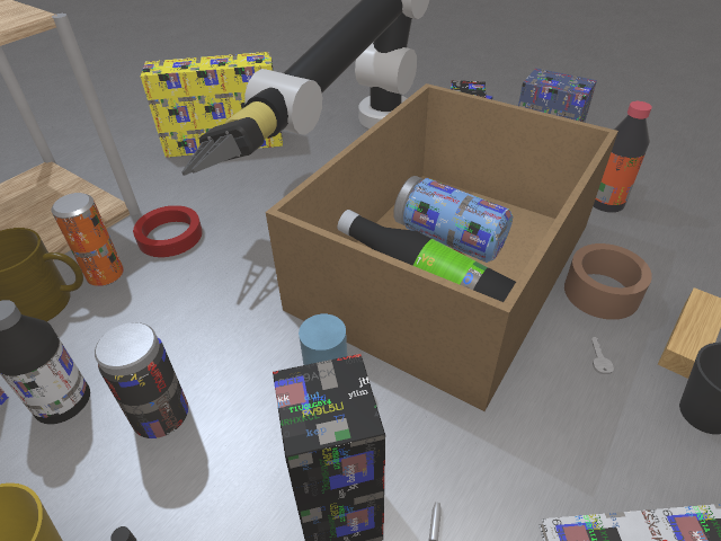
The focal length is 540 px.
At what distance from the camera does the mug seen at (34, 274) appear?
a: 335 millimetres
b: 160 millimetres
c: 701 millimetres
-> c
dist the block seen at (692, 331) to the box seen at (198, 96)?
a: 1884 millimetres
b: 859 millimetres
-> b
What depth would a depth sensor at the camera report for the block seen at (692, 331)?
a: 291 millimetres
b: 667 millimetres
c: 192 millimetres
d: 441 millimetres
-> b
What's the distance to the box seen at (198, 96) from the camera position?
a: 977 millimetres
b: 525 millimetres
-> a
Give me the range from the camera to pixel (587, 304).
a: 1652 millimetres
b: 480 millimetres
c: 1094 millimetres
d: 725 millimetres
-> d
